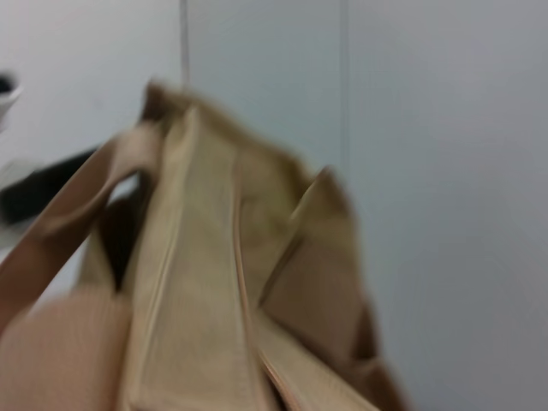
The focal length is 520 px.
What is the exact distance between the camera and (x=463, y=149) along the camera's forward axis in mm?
499

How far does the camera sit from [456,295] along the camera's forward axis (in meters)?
0.529

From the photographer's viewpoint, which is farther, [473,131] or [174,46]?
[174,46]

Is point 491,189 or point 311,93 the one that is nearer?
point 491,189

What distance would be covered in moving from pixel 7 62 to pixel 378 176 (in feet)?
1.933

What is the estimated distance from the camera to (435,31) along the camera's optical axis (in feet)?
1.629

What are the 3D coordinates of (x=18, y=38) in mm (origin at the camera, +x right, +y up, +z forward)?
(-397, 255, 795)

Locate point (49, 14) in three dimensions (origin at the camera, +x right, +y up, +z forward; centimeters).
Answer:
(-35.9, 30.0, 81.5)

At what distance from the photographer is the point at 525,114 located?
448mm

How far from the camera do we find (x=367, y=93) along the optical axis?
23.10 inches

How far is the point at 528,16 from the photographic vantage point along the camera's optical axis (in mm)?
437

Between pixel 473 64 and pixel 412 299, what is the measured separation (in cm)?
25.4

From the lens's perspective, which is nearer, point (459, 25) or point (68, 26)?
point (459, 25)

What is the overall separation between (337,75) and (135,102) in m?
0.409

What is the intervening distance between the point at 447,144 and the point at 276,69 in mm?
308

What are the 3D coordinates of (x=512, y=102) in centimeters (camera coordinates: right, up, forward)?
(20.2, 9.1, 45.5)

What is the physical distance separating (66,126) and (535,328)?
2.361ft

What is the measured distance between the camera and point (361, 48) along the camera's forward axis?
572 millimetres

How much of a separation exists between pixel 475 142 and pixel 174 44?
61.7 cm

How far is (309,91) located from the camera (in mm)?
692

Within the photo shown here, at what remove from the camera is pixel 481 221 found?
493mm
